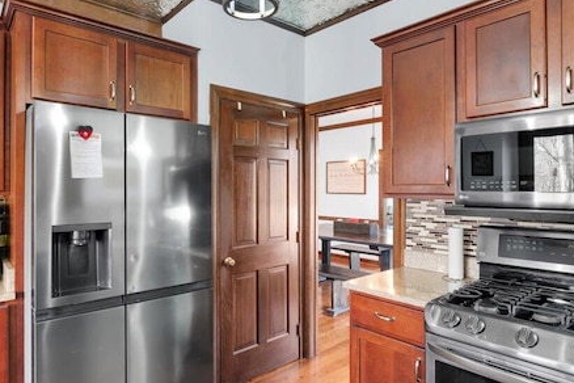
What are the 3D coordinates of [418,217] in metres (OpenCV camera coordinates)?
(0.85, 0.17, 2.64)

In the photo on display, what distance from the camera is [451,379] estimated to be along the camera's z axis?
1.77 m

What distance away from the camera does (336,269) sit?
4.79 meters

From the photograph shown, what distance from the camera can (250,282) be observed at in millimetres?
2997

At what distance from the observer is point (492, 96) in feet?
6.54

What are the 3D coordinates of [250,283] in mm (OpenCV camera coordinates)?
(-272, 691, 2997)

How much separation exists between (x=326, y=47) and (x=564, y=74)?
180 cm

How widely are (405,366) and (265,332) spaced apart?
4.50ft

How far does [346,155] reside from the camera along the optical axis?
7548 mm

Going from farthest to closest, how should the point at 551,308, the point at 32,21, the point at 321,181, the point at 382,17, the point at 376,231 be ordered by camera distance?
the point at 321,181 > the point at 376,231 > the point at 382,17 > the point at 32,21 > the point at 551,308

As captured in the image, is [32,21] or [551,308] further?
[32,21]

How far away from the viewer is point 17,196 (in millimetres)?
1953

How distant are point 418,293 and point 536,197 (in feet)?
2.27

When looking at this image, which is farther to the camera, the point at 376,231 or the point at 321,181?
the point at 321,181

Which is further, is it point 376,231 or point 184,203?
point 376,231

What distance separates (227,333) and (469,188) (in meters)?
1.86

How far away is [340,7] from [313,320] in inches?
97.9

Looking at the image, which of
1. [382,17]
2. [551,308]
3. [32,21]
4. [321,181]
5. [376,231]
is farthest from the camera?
[321,181]

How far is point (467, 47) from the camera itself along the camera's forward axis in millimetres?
2068

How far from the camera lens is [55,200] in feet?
6.06

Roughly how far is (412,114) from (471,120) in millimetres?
327

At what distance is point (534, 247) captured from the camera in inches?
79.3

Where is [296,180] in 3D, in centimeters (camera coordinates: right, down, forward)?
(8, -9, 330)
